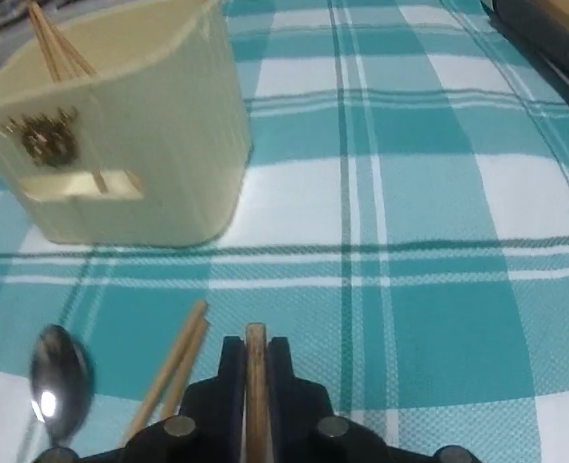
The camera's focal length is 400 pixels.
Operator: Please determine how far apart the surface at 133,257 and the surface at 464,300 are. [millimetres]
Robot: 202
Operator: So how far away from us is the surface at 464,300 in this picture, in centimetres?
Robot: 19.9
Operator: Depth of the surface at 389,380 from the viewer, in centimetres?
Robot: 17.7
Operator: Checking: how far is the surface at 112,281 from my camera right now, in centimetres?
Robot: 23.4
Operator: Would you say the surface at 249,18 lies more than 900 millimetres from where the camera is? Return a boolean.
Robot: False
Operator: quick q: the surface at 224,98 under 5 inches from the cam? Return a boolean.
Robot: False
